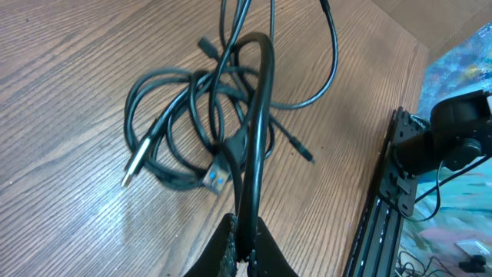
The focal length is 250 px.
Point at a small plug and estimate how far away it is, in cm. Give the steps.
Position in the image: (134, 166)
Edges: (122, 185), (150, 139)
Span in pixels = √((150 - 122)² + (185 - 139)²) = 54 px
Physical span ≈ 6.2 cm
Depth = focal length × physical span / span in pixels = 250 × 6.2 / 54 = 28.7 cm
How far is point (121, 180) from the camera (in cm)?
27.8
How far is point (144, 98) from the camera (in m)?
0.333
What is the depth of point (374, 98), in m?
0.541
